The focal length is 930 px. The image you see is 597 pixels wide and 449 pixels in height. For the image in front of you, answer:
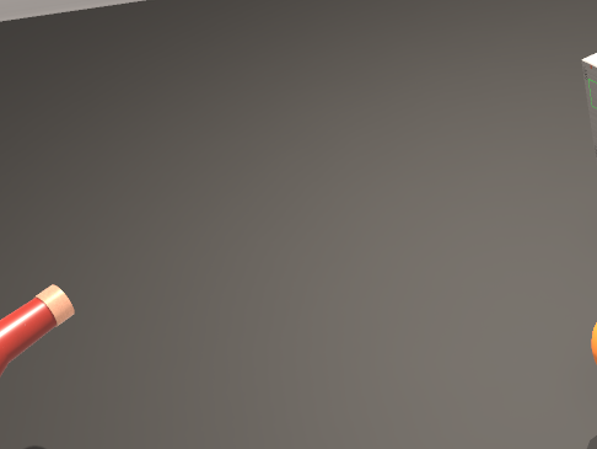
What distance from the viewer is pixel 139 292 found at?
96.8 cm

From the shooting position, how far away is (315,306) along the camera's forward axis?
0.860 m

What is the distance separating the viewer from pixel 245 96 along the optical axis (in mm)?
1304

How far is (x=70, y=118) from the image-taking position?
142.7 cm

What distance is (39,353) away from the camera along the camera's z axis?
92.9cm
